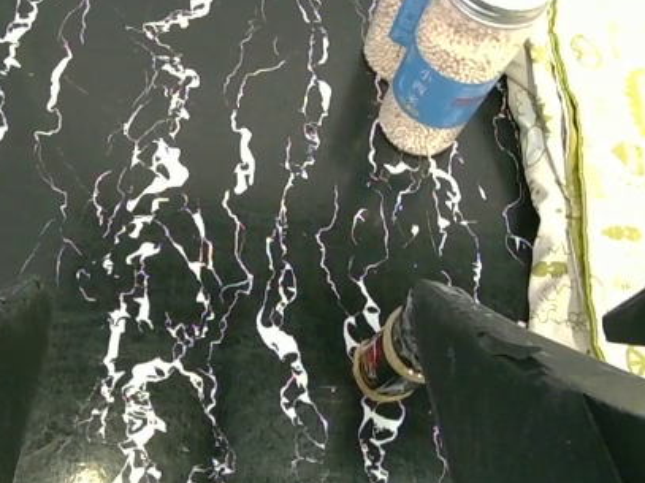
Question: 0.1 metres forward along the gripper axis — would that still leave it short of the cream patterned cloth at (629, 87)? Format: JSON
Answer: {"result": true}

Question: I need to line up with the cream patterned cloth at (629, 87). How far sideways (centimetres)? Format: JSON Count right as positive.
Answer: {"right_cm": 28.1}

